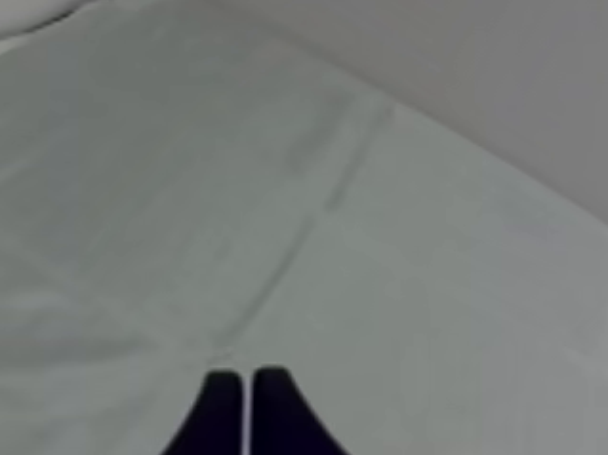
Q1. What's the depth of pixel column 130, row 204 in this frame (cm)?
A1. Maybe 45.3 centimeters.

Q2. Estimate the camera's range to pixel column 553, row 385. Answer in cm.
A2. Somewhere near 47.1 centimeters.

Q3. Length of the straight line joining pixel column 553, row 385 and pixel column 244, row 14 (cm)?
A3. It's about 46.1 centimeters.

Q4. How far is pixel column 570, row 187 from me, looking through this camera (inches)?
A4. Depth: 26.8 inches.

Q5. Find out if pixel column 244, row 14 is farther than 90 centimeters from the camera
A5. no

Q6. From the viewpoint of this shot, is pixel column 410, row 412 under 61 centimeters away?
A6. yes

